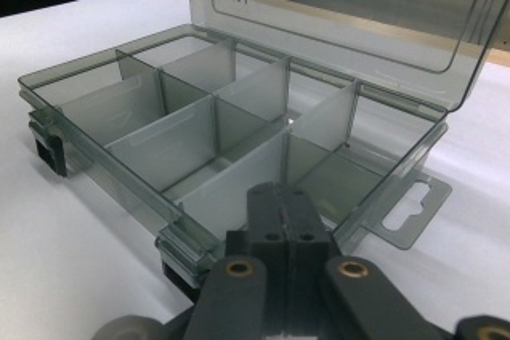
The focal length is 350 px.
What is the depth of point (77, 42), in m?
0.355
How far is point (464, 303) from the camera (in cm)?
13.8
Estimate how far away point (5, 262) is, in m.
0.155
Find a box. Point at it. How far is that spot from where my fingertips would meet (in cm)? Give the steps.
Where the fingertips would meet: pixel (270, 212), depth ≈ 11.2 cm
Box: pixel (299, 92), depth ≈ 22.1 cm
Forward = object depth − fingertip depth = 22.1 − 11.2 = 10.9 cm
Right of the fingertips ≈ 2.7 cm
Down from the fingertips ≈ -7.0 cm
Straight-line distance = √(forward² + right² + down²) = √(10.9² + 2.7² + (-7.0)²) = 13.2 cm
